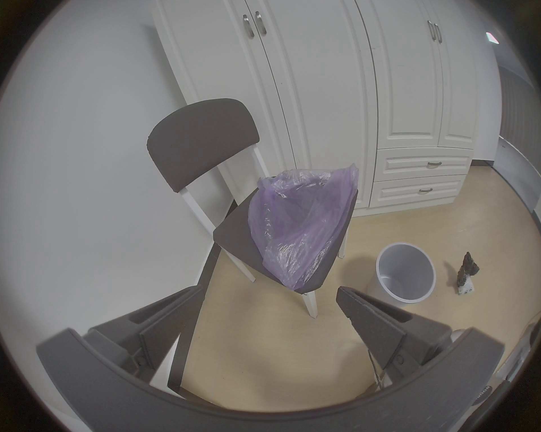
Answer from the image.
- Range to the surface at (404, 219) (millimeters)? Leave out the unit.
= 729
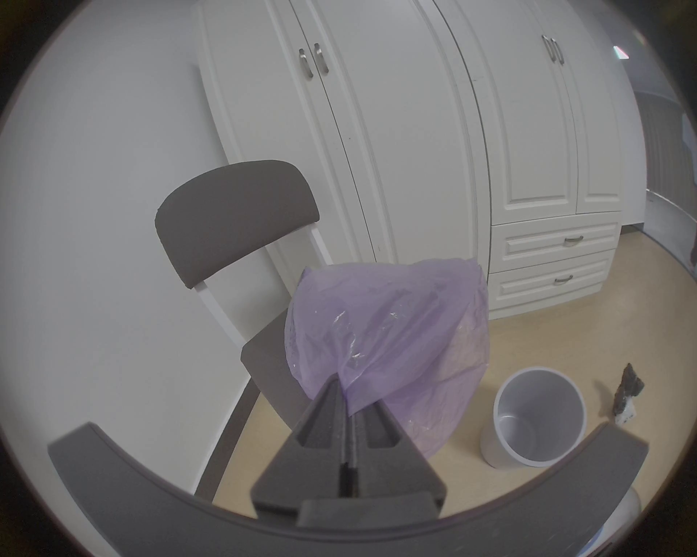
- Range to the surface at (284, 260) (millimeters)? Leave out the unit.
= 709
